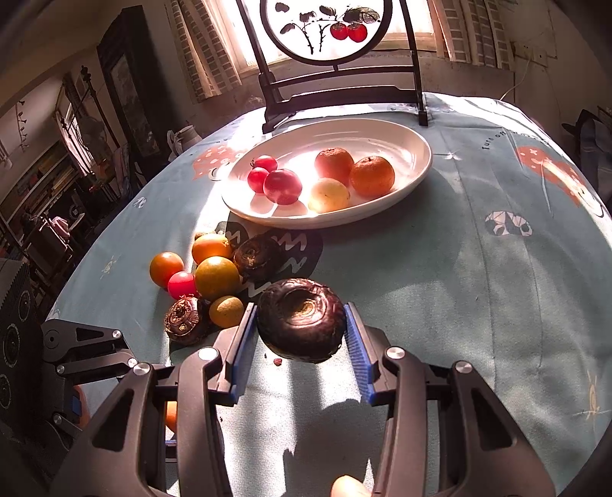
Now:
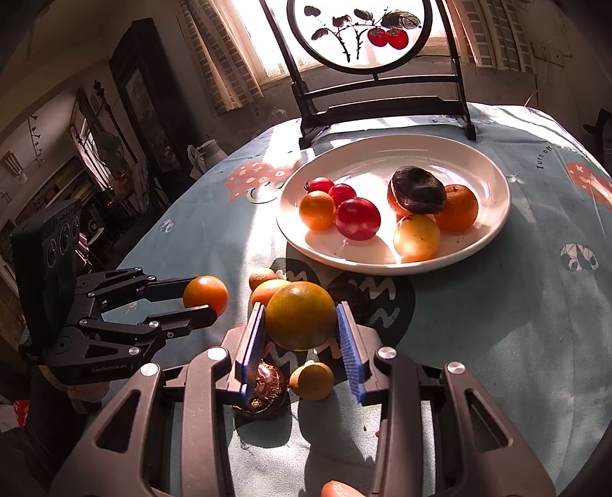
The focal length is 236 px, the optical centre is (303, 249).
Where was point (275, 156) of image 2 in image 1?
[239, 140]
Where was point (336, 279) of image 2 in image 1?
[261, 235]
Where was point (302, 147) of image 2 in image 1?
[264, 132]
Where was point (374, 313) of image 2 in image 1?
[286, 261]
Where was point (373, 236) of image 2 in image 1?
[296, 200]
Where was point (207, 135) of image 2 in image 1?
[187, 121]
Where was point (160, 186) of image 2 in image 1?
[140, 170]
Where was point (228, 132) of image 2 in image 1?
[207, 118]
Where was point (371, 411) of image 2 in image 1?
hidden
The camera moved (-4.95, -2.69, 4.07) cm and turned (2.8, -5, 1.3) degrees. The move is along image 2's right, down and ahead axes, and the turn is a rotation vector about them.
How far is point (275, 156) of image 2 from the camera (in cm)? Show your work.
In image 1: (239, 140)
Lens distortion: too large to triangulate
Depth by eye ≈ 46.5 cm
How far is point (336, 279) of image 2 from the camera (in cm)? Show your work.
In image 1: (261, 235)
Lens distortion: small
Corrected for the turn = (261, 235) rotated by (-2.8, 5, -1.3) degrees = (282, 247)
Parallax in x = 282 − 336 = -54 px
Pixels from centre = 282 − 303 = -21 px
Depth = (focal length × move right − pixels from centre × move ahead) / parallax = (236 × (-4.95) − (-21) × 4.07) / (-54) = (-1168.2 − (-85.47)) / (-54) = -1082.73 / (-54) = 20.1 cm
